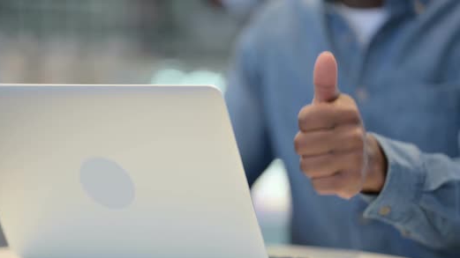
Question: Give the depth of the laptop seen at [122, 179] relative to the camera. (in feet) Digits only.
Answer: 4

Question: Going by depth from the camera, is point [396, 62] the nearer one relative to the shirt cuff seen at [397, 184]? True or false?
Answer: False.

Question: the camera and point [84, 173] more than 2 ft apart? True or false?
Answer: True.

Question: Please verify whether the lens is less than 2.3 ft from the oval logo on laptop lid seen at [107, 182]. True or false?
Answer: False.

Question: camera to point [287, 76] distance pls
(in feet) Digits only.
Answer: 6

